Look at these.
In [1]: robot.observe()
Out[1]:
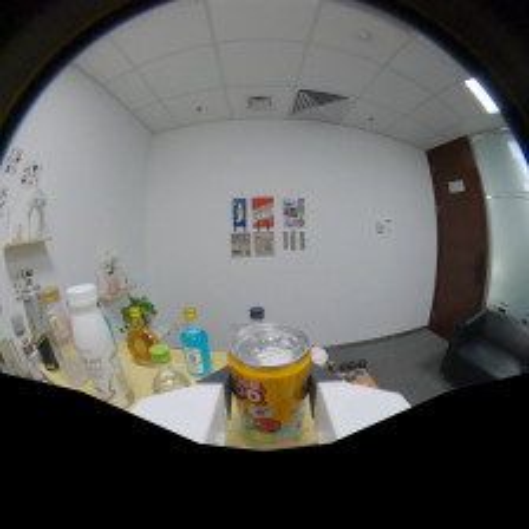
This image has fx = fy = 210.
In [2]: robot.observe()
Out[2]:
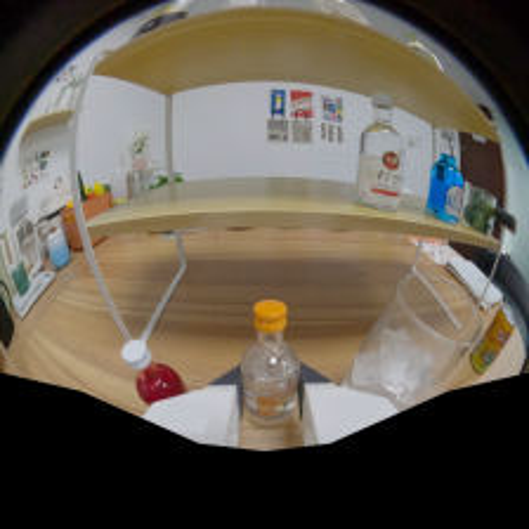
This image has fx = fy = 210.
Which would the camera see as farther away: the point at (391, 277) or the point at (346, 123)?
point at (346, 123)
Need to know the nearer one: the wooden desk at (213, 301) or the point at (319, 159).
wooden desk at (213, 301)
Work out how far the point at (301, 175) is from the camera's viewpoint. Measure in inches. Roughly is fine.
70
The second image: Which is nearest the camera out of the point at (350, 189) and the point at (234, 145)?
point at (350, 189)
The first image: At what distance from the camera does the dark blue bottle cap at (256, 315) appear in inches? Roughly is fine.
10
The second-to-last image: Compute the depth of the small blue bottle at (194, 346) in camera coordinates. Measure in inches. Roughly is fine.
10
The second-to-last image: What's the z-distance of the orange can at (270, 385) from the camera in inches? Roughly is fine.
4
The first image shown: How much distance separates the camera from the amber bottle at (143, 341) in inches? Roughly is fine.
10
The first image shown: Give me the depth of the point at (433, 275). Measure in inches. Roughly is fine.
82
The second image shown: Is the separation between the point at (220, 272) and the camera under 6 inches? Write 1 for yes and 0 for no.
0
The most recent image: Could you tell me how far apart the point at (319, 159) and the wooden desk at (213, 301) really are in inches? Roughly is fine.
72
